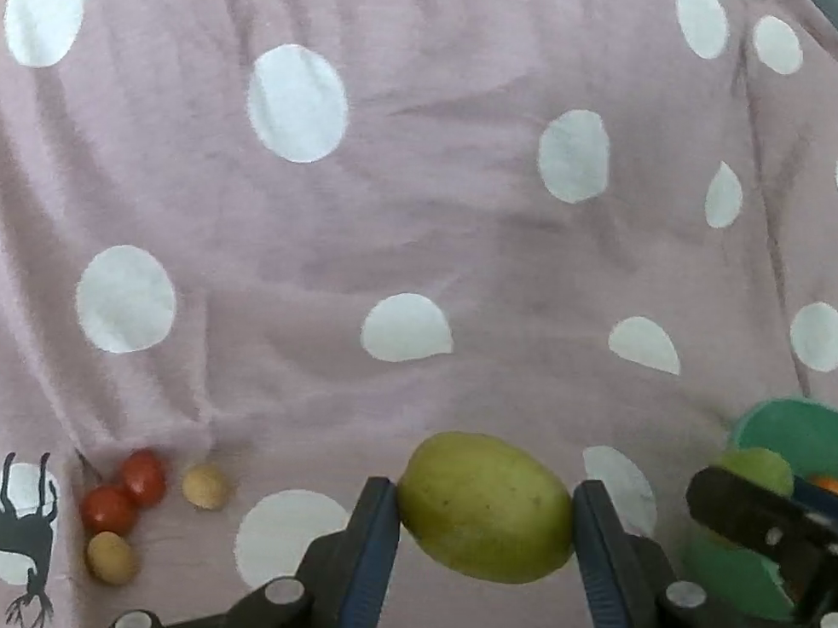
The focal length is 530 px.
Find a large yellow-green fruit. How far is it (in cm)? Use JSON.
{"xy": [482, 506], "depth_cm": 10.8}
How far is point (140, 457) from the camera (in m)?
0.240
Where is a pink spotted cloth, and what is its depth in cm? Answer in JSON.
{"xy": [199, 168], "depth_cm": 26.3}
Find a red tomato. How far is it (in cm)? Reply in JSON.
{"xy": [141, 472], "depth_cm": 23.5}
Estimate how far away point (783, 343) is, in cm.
45.9
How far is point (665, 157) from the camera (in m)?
0.399
